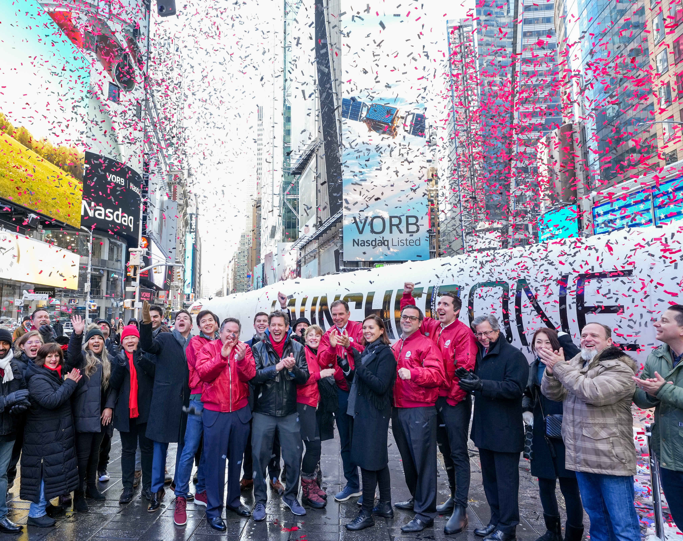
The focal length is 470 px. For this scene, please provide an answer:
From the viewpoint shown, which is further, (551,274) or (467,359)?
(551,274)

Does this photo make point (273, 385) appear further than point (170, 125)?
No

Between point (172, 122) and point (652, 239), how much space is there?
133ft

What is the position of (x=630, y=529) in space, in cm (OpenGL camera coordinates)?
(221, -197, -350)

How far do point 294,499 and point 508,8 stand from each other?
8508cm

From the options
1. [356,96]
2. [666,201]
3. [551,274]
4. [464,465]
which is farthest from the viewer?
[356,96]

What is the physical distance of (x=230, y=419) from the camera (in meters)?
5.18

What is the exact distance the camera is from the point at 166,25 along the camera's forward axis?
1623 inches

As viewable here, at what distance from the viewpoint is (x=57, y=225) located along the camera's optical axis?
30.5 metres

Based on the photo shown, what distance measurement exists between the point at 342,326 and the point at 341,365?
634mm

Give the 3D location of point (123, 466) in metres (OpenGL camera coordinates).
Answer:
(-2.59, -2.35, -5.86)

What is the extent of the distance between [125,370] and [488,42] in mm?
72852

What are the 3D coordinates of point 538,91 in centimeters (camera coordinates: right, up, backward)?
(1303, 1179, -3050)

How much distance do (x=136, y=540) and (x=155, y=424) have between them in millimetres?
1302

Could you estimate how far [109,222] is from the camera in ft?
122

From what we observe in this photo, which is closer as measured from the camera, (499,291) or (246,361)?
(246,361)

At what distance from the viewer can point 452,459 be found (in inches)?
194

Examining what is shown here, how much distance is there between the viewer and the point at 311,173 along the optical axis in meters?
61.5

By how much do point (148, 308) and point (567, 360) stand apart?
4.51 meters

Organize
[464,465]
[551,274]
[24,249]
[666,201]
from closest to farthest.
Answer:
[464,465], [551,274], [666,201], [24,249]

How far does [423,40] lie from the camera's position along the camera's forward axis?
35273mm

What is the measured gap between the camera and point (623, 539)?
348cm

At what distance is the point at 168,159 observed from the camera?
57.0 m
